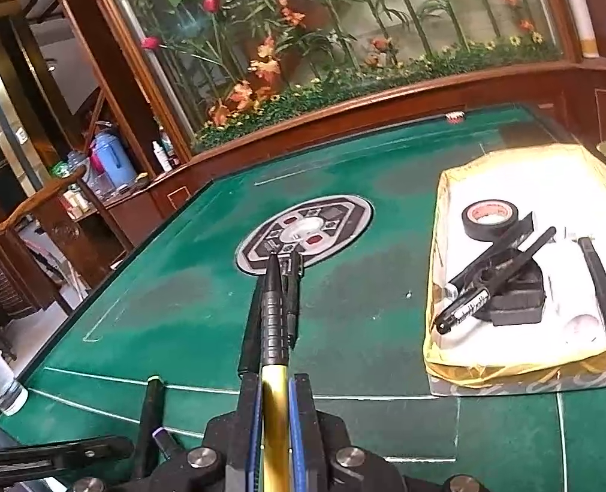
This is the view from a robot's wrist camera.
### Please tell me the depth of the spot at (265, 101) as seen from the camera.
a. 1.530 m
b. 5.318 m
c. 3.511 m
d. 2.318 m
a

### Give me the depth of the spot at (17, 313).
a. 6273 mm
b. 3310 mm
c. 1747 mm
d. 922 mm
b

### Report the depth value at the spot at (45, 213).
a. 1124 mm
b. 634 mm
a

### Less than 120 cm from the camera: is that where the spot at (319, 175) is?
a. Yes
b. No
a

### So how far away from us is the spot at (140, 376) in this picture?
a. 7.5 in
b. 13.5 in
b

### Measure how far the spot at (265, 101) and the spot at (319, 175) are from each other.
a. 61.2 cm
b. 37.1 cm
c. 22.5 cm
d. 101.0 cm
d

